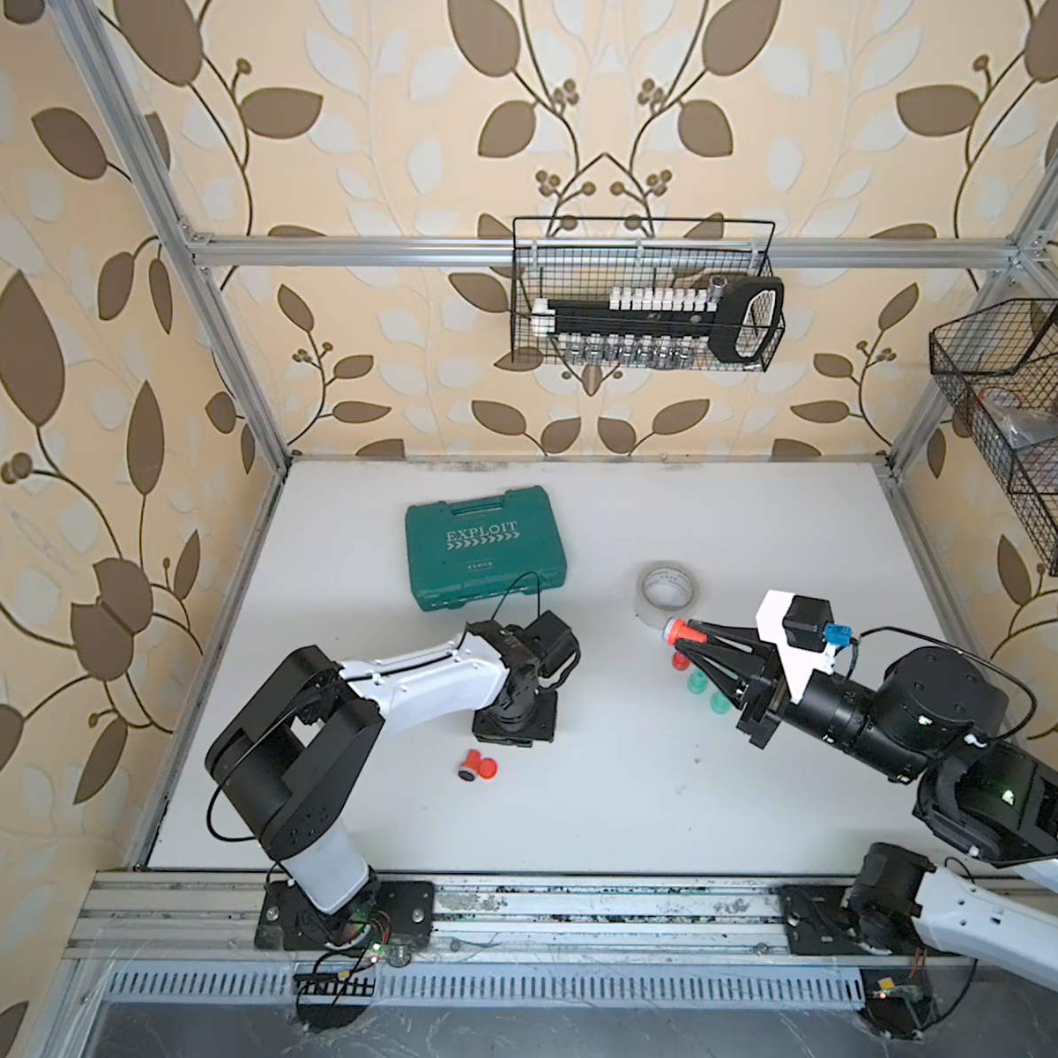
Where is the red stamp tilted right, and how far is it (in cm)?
(467, 773), 84.9 cm
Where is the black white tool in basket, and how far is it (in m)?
(740, 321), 0.853 m
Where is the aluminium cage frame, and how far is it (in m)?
(1040, 253), 0.896 m
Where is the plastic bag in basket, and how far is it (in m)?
(1051, 454), 0.715 m
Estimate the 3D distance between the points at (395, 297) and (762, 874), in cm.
94.5
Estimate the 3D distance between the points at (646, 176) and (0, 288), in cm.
74.9
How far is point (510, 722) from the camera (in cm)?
75.6
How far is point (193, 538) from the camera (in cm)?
99.7
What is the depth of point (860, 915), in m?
0.663
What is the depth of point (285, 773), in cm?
46.4
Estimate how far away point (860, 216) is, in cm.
90.5
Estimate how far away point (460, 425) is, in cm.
121.0
